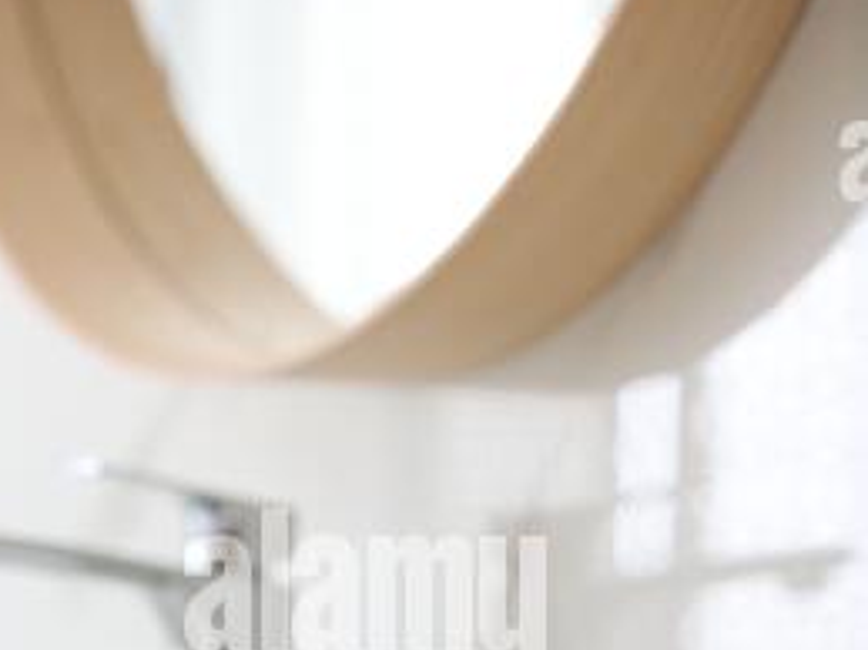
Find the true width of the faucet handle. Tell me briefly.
0.04 metres, roughly.
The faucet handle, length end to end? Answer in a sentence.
I make the faucet handle about 0.10 metres.
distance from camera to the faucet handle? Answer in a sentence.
The faucet handle sits about 1.97 metres away.
